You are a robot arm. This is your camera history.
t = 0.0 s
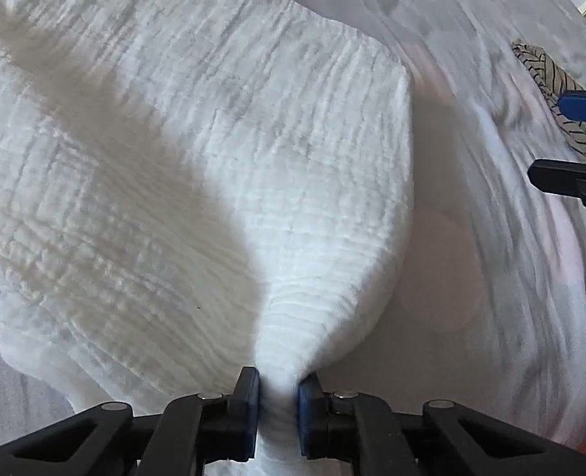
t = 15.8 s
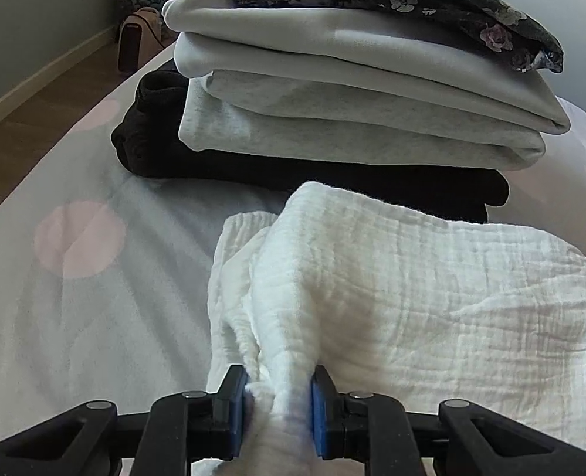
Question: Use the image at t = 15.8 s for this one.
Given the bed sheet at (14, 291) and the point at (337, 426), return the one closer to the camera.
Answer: The point at (337, 426) is closest.

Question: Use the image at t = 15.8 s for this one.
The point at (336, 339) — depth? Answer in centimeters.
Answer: 14.5 centimeters.

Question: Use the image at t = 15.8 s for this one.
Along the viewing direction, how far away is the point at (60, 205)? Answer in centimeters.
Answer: It's roughly 28.9 centimeters from the lens.

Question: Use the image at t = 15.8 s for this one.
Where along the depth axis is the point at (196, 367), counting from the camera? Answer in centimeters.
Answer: About 22.2 centimeters from the camera.

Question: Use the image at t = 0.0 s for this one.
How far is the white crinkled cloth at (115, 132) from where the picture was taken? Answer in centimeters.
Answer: Somewhere near 18.3 centimeters.

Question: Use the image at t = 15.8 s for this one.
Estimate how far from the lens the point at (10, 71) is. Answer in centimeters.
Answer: Roughly 108.8 centimeters from the viewpoint.

